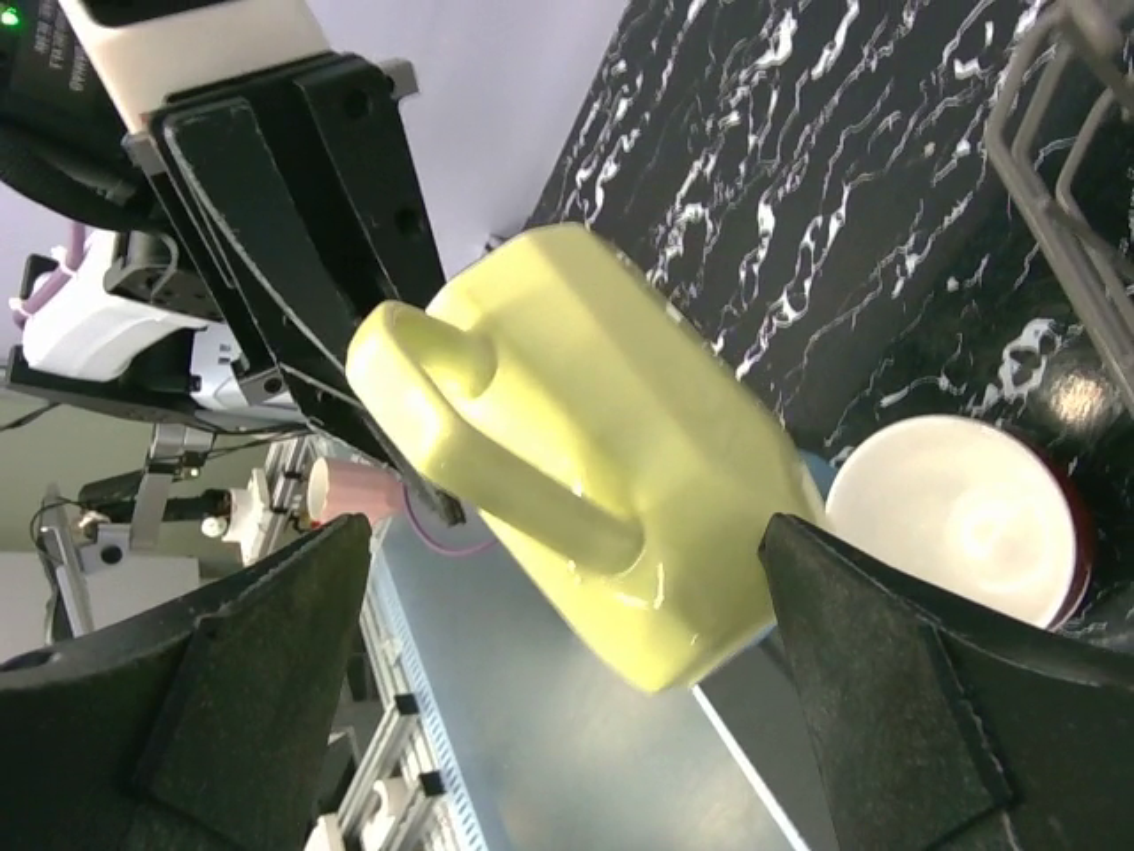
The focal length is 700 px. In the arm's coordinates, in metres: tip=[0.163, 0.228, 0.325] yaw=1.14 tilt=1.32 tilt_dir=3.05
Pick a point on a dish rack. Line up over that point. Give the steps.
Dish rack: at (1081, 31)
Going straight down, the gripper lands at: (565, 523)
Offset right in the image ≈ 0.078 m
Offset up in the image ≈ 0.169 m
Image right, in the arm's axes = (cos(yaw), sin(yaw)) = (cos(1.14), sin(1.14)) = (0.418, 0.909)
Image up, in the arm's axes = (-sin(yaw), cos(yaw)) = (-0.909, 0.418)
Move = offset right × image right + offset up × image up = 0.078 × (0.418, 0.909) + 0.169 × (-0.909, 0.418) = (-0.121, 0.142) m
Target = tip + move = (0.163, 0.228) + (-0.121, 0.142) = (0.042, 0.370) m
Distance to move = √((-0.121)² + 0.142²) = 0.187 m
Lined up before moving (within 0.02 m)? 0.187 ≥ 0.02, so no
